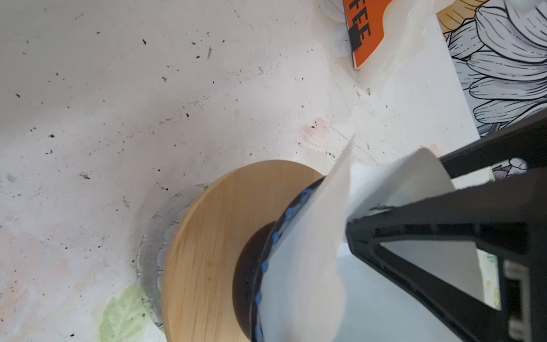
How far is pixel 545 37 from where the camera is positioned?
0.46 m

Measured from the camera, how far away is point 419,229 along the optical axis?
0.12 m

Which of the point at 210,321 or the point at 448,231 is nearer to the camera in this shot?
the point at 448,231

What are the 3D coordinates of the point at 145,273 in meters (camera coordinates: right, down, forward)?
(-0.092, 0.068, 0.229)

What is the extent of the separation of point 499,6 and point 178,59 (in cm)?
47.0

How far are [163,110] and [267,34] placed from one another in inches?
4.94

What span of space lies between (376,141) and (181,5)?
0.779 feet

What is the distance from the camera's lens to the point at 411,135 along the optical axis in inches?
16.10

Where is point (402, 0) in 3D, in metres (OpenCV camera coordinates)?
(0.114, -0.140, 0.297)

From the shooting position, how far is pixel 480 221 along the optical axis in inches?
3.66

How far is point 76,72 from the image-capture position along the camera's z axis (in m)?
0.22

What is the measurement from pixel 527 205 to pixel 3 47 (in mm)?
274

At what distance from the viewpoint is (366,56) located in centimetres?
34.7

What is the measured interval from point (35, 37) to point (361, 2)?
289mm

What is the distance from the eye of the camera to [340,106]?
0.35 m

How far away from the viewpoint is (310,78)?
0.33 m

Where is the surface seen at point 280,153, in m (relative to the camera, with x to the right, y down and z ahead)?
(0.006, -0.015, 0.303)

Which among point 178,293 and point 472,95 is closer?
point 178,293

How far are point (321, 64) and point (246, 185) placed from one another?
223 mm

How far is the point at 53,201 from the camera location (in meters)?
0.21

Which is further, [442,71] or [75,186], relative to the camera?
[442,71]

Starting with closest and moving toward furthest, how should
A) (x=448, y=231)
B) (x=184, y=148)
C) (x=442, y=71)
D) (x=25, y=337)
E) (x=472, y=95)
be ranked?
(x=448, y=231) < (x=25, y=337) < (x=184, y=148) < (x=442, y=71) < (x=472, y=95)

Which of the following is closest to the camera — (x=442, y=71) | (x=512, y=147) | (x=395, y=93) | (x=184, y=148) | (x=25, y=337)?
(x=512, y=147)
